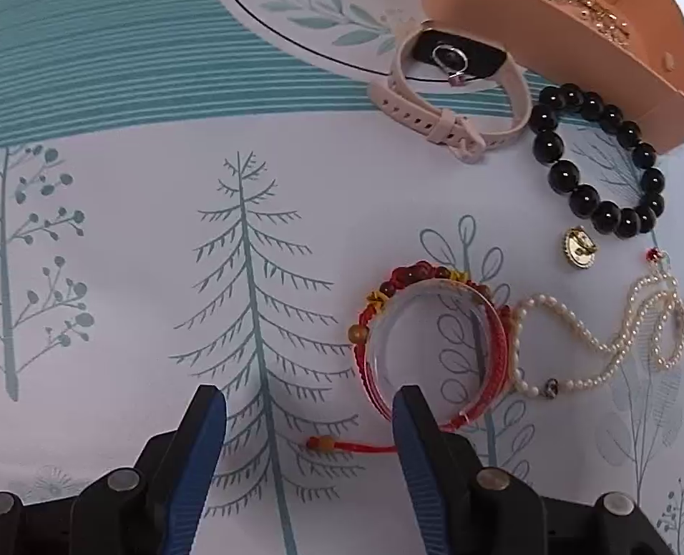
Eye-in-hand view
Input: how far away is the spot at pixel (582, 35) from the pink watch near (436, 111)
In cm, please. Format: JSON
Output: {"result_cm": 10.5}
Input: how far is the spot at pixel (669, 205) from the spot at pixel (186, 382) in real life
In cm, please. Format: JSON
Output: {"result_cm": 30.8}
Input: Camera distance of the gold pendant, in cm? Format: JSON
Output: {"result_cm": 20.6}
